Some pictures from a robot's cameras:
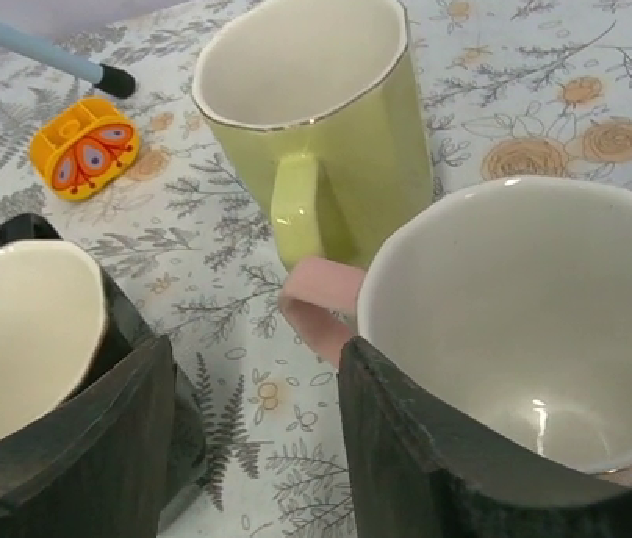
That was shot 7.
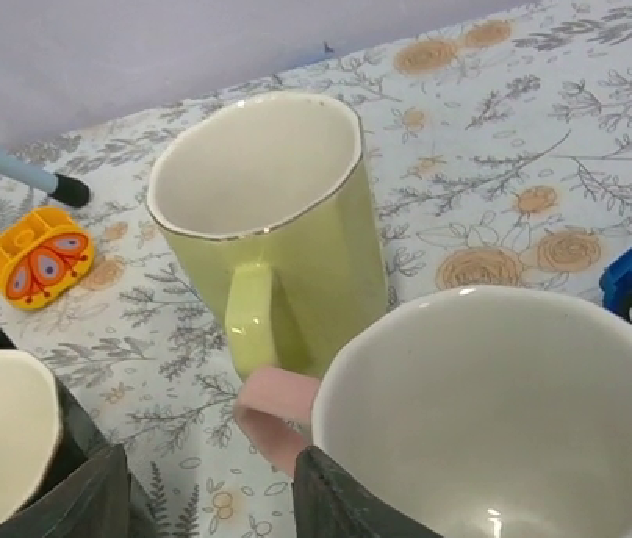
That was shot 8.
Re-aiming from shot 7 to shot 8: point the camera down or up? up
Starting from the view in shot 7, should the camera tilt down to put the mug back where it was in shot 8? no
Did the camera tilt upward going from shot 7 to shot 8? yes
